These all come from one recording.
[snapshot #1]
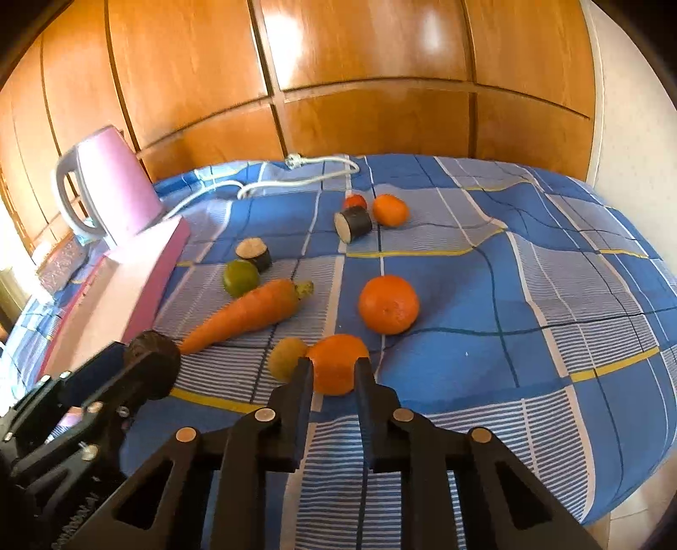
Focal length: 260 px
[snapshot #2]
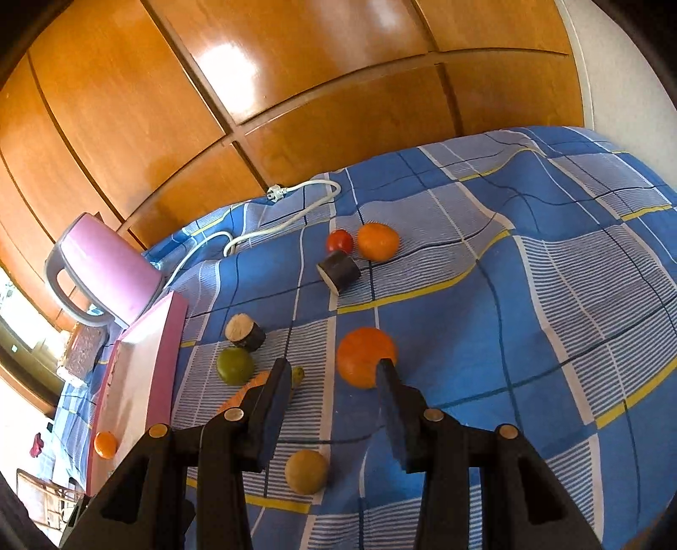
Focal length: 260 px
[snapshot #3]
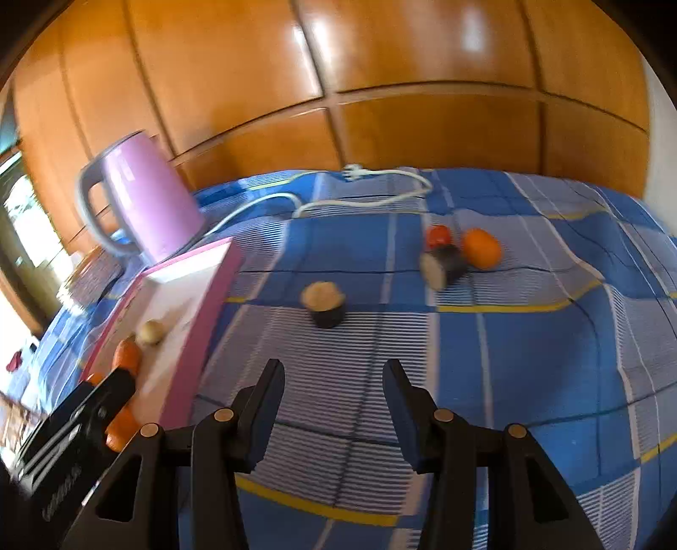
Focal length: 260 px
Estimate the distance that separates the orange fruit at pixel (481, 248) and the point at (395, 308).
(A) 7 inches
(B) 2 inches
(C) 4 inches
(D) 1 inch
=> (C)
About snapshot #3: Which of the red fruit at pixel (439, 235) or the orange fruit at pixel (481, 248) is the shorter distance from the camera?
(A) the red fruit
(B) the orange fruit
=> (B)
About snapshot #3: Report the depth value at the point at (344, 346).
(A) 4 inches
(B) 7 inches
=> (B)
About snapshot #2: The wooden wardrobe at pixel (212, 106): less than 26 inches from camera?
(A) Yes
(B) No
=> (A)
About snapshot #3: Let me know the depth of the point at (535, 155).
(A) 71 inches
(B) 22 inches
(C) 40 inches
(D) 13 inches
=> (D)
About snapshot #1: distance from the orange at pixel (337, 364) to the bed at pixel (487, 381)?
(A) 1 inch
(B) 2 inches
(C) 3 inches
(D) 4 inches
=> (D)
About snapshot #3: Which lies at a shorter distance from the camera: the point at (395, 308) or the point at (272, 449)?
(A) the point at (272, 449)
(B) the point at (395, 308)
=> (A)
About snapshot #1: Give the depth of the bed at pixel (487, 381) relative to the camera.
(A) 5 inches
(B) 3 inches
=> (A)
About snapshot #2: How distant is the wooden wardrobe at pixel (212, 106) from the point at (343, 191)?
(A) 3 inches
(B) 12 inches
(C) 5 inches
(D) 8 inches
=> (B)
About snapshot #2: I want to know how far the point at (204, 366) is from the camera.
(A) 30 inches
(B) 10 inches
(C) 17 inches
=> (B)
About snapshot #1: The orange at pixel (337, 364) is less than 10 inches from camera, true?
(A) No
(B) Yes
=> (B)
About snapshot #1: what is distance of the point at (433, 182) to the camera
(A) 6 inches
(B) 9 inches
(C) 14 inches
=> (C)
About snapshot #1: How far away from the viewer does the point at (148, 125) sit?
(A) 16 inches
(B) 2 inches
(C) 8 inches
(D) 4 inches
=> (A)
